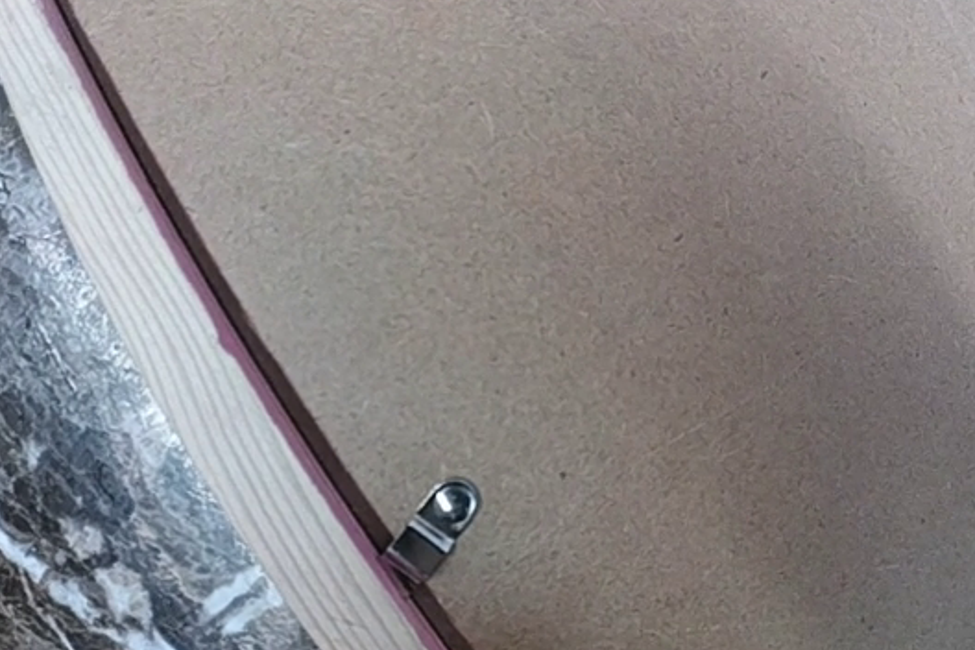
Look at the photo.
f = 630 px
How much length does the small metal clip at [447, 510] have? (in cm)
1.8
What is the distance between the camera and the small metal clip at [447, 510]? (in cm)
9.7
